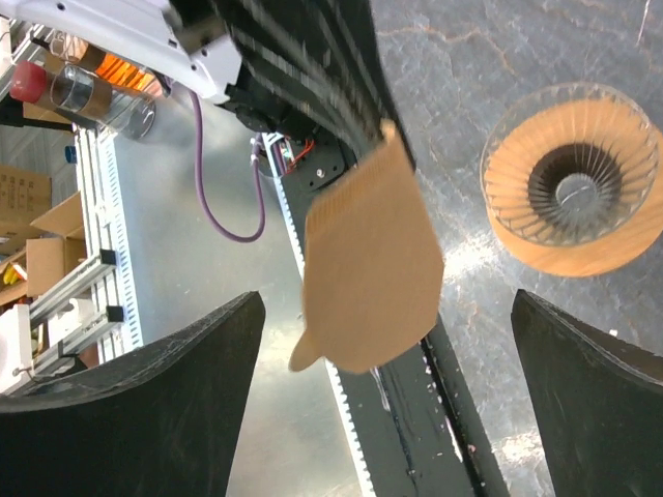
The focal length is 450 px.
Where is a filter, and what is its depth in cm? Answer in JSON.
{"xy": [570, 154], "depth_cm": 30.4}
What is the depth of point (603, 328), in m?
0.406
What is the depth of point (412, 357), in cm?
49.2
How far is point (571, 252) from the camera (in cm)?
29.1
